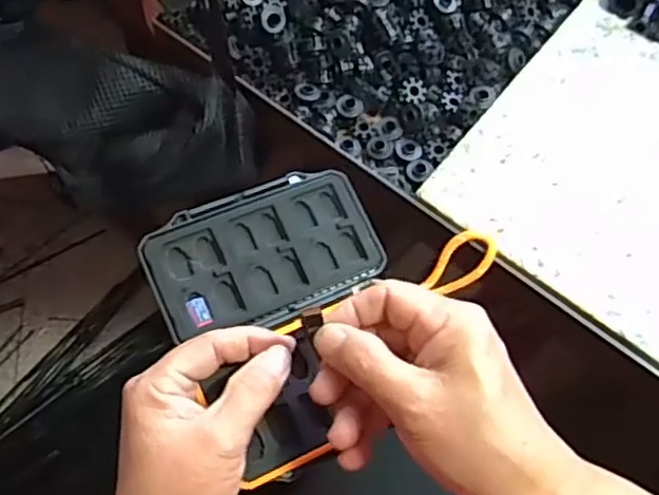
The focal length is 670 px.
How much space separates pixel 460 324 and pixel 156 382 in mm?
141

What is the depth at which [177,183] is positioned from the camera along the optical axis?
1.574ft

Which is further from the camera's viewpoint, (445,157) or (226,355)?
(445,157)

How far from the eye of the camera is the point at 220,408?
0.304 m

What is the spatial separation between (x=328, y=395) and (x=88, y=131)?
30.7cm

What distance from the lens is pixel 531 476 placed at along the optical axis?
0.276 meters

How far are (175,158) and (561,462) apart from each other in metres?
0.316

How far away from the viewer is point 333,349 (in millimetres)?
309

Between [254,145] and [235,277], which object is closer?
[235,277]

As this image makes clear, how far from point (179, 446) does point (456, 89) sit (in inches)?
12.73

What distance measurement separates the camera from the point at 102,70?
0.491 m

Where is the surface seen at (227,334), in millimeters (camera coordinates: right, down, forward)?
(-51, 43, 332)

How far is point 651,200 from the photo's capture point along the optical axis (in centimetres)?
45.6

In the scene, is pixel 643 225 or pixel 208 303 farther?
pixel 643 225

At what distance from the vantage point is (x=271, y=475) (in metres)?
0.340

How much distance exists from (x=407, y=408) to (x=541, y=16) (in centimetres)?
36.7

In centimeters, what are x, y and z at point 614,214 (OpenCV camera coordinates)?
(18.9, -2.2, 44.9)

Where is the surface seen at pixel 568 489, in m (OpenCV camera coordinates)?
(0.099, 0.100, 0.279)

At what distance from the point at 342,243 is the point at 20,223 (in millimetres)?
1094

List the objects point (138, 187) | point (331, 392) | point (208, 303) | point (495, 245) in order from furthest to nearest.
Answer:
point (138, 187)
point (495, 245)
point (208, 303)
point (331, 392)

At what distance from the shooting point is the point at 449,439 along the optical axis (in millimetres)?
278

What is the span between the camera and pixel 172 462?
291 mm

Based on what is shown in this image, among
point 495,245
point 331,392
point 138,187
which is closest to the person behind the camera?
point 331,392
